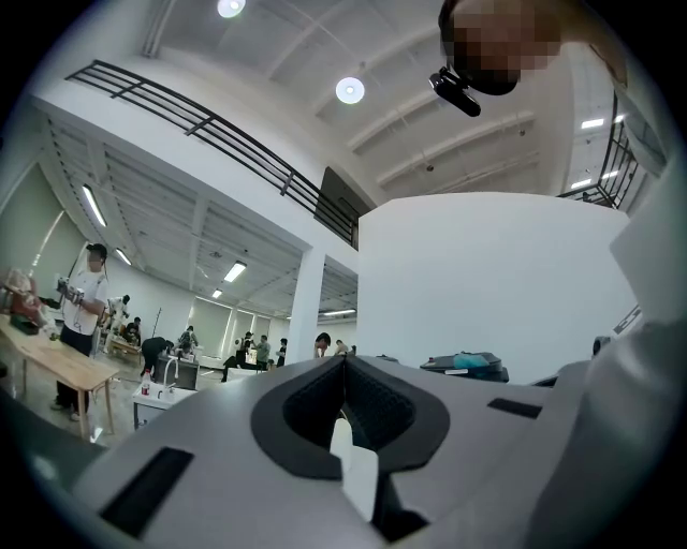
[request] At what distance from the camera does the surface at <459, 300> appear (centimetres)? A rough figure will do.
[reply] 158 cm
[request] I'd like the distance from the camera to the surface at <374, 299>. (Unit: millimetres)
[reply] 2357 mm
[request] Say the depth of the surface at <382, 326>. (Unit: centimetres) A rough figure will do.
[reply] 210 cm
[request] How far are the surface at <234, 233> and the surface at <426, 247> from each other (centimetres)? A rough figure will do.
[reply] 290 cm
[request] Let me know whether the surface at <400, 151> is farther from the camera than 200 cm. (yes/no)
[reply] Yes
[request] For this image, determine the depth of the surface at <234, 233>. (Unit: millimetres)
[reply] 2257 mm
